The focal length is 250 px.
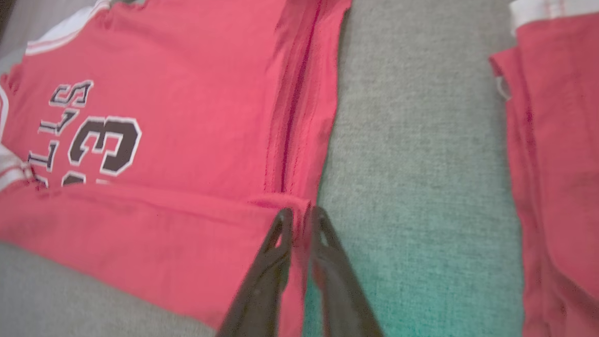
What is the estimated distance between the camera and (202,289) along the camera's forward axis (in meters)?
0.124

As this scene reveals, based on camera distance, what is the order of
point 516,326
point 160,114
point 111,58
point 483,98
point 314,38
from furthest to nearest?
1. point 111,58
2. point 160,114
3. point 314,38
4. point 483,98
5. point 516,326

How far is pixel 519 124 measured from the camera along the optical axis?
0.093 metres

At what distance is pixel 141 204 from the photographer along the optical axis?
151mm

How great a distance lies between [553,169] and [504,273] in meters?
0.043

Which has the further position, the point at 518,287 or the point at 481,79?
the point at 481,79

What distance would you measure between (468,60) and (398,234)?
0.090 m

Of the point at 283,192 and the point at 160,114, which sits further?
the point at 160,114

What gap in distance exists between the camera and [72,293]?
0.171 metres

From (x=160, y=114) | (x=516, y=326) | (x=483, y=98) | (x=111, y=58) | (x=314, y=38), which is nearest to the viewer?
(x=516, y=326)

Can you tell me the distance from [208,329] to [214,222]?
0.059 m

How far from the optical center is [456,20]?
13.5cm

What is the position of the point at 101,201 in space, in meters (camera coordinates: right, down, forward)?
(-0.132, 0.022, 0.163)

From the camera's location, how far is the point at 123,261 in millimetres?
147

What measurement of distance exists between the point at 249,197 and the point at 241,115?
52 mm

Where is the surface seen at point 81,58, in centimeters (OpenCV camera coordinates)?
(-21.5, -10.9, 25.0)

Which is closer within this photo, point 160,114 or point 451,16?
point 451,16

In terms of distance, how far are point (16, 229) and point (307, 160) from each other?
252 millimetres

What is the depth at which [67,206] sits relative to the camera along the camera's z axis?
17.3 centimetres

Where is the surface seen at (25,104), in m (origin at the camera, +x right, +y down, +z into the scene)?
(-0.294, -0.070, 0.263)

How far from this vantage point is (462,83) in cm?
12.2

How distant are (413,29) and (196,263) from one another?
0.171 metres

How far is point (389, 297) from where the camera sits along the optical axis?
10.5 centimetres
